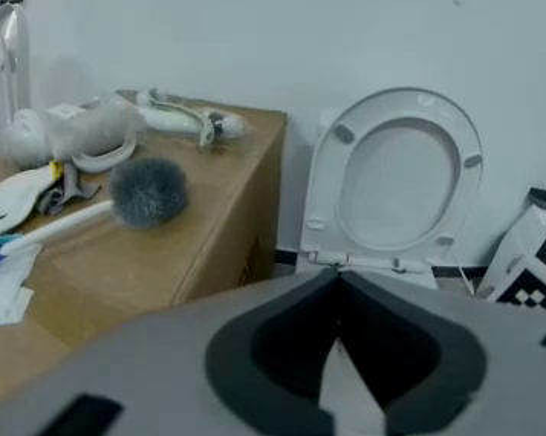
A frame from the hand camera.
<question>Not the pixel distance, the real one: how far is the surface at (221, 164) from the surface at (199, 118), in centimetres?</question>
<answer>10.4 cm</answer>
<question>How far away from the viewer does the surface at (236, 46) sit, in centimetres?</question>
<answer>49.8 cm</answer>
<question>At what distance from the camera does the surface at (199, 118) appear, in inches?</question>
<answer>16.5 in</answer>
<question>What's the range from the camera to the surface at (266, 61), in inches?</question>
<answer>19.9 in</answer>
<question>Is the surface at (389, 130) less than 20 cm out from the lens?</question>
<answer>no</answer>
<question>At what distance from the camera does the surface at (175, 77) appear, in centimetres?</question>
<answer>59.2 cm</answer>
